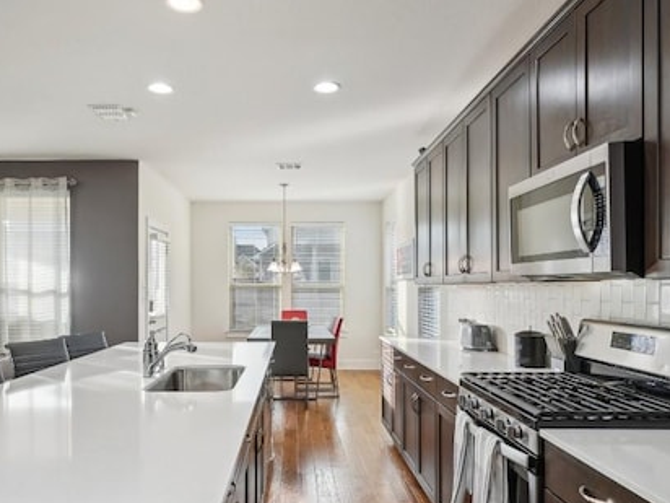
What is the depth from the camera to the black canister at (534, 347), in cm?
264.1
